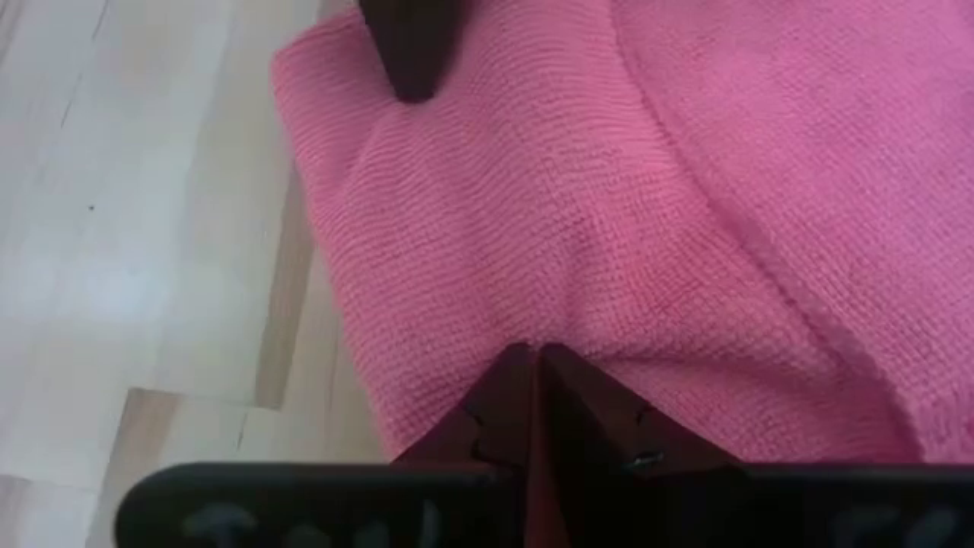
In the left-right direction, the pink towel at (667, 195) is displaced from the claw by 30 millimeters right.
Along where the gripper points, the separation between its tips and the pink towel at (667, 195) is 15 millimeters.
